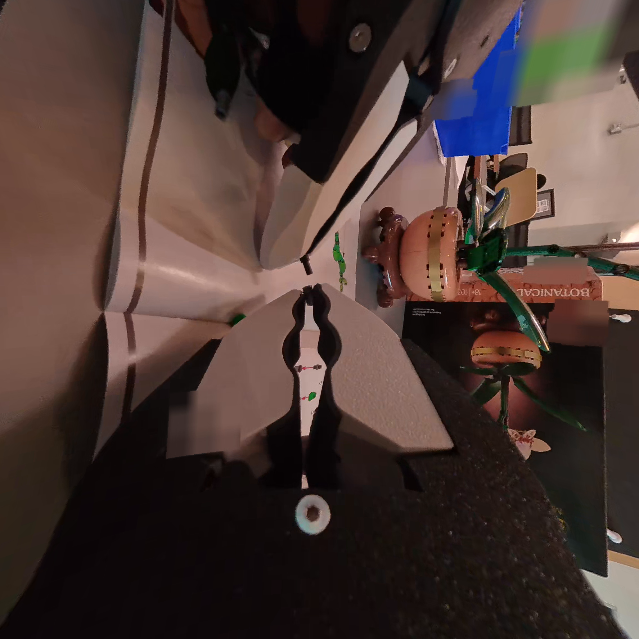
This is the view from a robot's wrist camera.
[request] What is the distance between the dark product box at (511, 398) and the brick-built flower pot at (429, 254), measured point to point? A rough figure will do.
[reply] The distance is about 19 cm.
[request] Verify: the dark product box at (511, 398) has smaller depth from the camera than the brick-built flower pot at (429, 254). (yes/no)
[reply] No.
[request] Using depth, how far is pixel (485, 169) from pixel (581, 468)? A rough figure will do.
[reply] Estimated: 239 cm.
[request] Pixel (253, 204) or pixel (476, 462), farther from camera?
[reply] Pixel (253, 204) is more distant.
